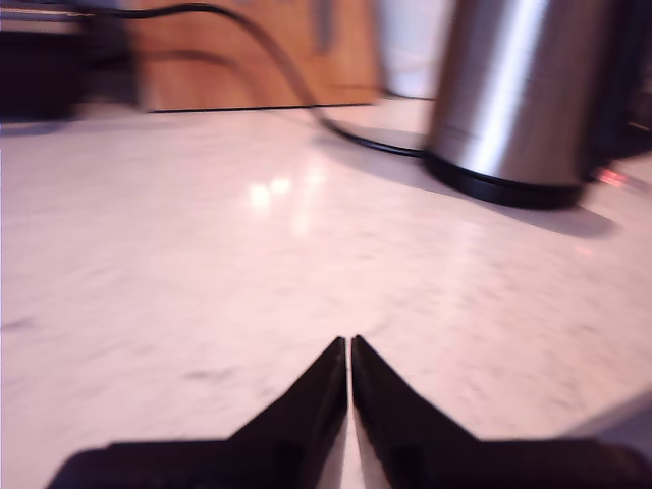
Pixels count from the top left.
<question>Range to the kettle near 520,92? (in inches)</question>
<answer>~12.8 in.</answer>
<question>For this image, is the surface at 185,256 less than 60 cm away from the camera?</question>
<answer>Yes.</answer>
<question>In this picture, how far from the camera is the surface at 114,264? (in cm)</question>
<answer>~23.8 cm.</answer>
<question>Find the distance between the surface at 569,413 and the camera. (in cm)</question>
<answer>~18.9 cm.</answer>
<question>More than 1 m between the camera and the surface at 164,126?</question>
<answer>No.</answer>
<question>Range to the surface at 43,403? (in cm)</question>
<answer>~16.3 cm.</answer>
